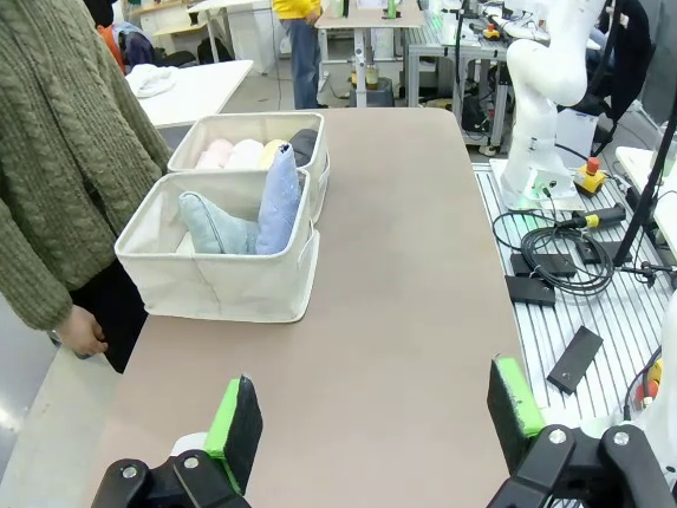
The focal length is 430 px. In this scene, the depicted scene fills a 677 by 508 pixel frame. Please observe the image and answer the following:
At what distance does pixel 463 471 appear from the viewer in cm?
46.3

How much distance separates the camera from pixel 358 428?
1.700 feet

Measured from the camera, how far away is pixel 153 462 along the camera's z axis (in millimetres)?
483

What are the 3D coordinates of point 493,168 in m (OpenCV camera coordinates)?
(0.455, -0.251, 1.187)

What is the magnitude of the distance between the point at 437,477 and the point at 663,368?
0.31 metres

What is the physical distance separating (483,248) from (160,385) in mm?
587

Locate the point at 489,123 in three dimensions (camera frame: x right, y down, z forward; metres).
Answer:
(1.031, -0.886, 2.701)

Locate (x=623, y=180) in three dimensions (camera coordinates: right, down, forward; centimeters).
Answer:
(87.3, -22.6, 109.7)

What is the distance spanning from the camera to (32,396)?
1.48 meters

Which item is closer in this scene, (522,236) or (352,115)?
(522,236)

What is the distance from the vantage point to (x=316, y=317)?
2.148 feet

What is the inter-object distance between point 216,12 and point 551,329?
3.93 metres

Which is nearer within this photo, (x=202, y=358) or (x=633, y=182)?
(x=202, y=358)

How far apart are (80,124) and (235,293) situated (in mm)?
412

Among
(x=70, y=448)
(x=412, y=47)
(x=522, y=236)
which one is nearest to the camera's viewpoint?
(x=522, y=236)

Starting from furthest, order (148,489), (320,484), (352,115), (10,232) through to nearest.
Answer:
(352,115) > (10,232) > (320,484) > (148,489)

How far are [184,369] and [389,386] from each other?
0.30m

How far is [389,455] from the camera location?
48.8 centimetres

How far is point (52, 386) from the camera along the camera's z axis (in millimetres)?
1514

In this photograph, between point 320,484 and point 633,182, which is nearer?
point 320,484

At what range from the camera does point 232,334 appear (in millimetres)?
635

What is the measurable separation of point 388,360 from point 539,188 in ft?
2.33

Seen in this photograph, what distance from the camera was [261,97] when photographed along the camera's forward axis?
11.448ft
